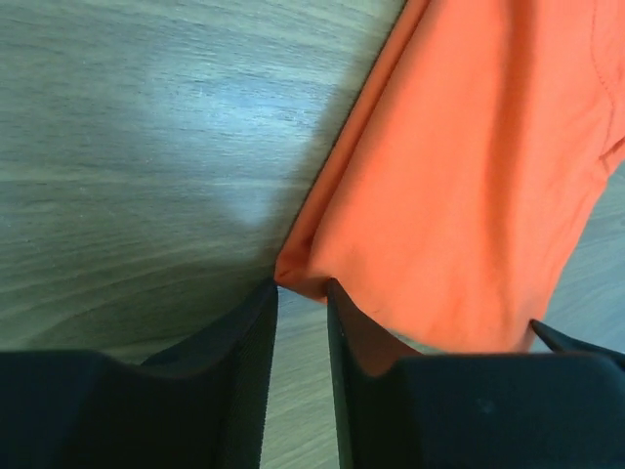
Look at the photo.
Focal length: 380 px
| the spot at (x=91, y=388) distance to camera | 0.035 m |
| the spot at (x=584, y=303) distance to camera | 0.426 m |
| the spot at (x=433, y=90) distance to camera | 0.161 m |
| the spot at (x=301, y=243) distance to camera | 0.151 m |
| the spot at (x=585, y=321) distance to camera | 0.452 m |
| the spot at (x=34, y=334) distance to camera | 0.109 m |
